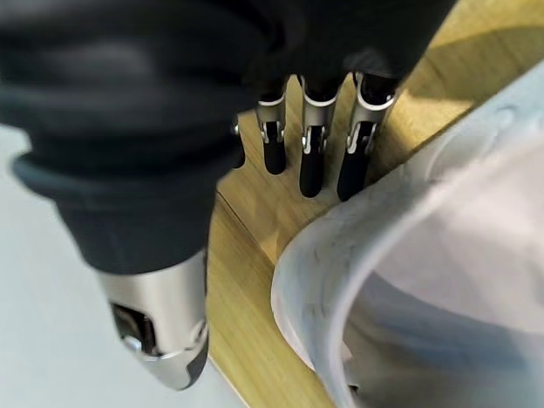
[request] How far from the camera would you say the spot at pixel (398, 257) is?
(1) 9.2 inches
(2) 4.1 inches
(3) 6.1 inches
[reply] 3
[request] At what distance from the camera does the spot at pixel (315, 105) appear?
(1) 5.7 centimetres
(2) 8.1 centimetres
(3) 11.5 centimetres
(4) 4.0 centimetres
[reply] 3
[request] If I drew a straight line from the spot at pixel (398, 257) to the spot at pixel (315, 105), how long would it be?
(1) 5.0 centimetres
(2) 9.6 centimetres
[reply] 2
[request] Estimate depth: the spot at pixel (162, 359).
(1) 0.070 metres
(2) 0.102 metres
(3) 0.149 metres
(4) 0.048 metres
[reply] 1
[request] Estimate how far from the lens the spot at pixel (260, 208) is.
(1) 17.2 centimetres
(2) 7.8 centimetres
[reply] 1
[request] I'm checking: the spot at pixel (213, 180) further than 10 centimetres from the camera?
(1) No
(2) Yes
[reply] 1
